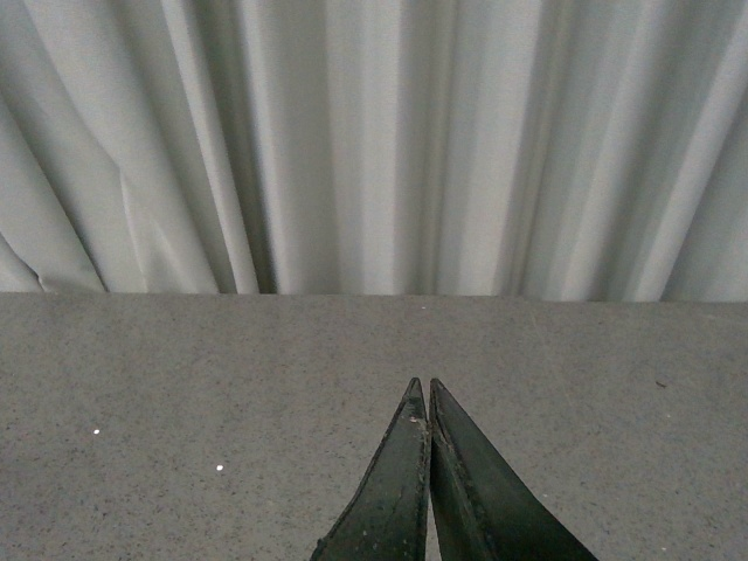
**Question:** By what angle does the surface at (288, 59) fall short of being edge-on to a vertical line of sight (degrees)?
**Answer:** Roughly 1 deg.

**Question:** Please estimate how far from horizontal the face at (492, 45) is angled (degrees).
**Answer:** Roughly 87 deg.

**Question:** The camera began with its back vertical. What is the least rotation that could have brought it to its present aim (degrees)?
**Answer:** Roughly 32 deg.

